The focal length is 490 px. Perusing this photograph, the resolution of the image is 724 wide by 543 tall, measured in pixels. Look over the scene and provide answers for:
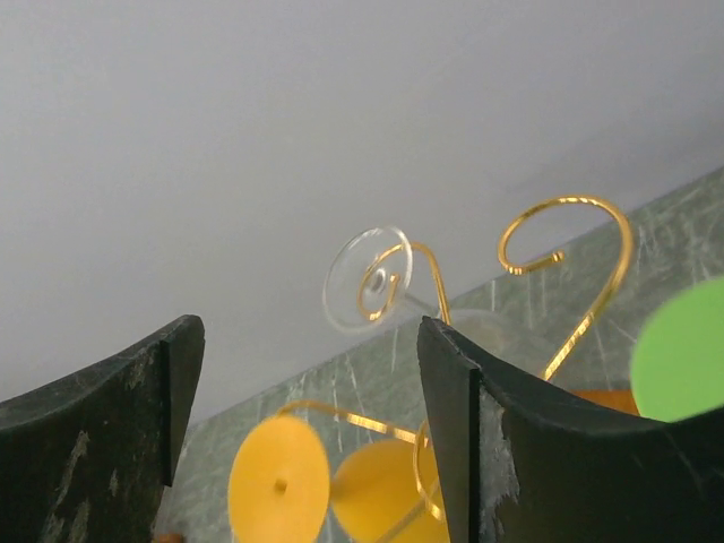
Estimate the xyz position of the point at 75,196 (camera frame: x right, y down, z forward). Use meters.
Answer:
(-0.273, -0.072, 0.447)

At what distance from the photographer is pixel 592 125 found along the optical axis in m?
0.46

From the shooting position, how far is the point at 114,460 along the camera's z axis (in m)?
0.09

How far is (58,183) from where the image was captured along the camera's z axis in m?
0.43

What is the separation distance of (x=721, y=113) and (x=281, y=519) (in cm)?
51.1

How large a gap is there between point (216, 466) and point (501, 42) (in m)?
0.76

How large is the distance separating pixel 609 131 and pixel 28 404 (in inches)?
20.05

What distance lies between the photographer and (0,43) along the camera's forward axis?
1.085 ft

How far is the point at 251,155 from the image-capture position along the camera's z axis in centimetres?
43.6

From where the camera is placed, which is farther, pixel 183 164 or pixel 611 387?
pixel 611 387

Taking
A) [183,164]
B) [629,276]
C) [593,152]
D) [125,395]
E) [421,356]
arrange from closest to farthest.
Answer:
[125,395] → [421,356] → [183,164] → [593,152] → [629,276]

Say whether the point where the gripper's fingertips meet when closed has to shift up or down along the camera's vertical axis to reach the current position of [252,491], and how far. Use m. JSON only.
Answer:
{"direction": "down", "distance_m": 0.104}

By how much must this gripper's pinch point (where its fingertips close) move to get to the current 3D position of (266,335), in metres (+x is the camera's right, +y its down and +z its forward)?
(-0.120, 0.072, 0.538)

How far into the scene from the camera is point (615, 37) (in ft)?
1.29

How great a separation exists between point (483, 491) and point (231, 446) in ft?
2.64

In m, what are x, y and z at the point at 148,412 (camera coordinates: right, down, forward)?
(-0.046, 0.030, 0.103)

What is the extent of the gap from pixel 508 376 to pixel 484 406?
0.039ft

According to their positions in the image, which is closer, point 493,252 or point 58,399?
point 58,399

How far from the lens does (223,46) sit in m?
0.36

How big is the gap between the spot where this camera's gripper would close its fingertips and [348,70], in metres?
0.29

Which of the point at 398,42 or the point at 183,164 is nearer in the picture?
the point at 398,42

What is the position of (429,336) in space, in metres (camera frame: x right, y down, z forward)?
(0.018, 0.018, 0.135)

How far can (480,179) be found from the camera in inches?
19.66

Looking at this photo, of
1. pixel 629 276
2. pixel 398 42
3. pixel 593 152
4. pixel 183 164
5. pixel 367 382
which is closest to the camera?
pixel 398 42

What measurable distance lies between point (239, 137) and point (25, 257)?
28.8cm

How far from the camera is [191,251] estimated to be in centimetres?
52.9

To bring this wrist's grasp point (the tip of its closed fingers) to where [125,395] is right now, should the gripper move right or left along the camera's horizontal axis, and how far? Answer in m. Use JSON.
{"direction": "left", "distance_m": 0.029}
